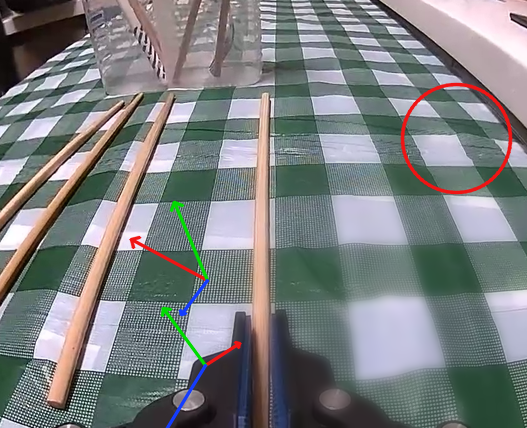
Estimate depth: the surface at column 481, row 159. about 20.6cm
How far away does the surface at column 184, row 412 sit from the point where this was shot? about 7.3cm
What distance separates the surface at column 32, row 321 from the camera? about 13.2cm
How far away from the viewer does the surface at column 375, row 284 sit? about 14.4cm
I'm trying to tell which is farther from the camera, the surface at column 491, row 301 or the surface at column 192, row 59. the surface at column 192, row 59
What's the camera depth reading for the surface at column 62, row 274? about 15.2cm
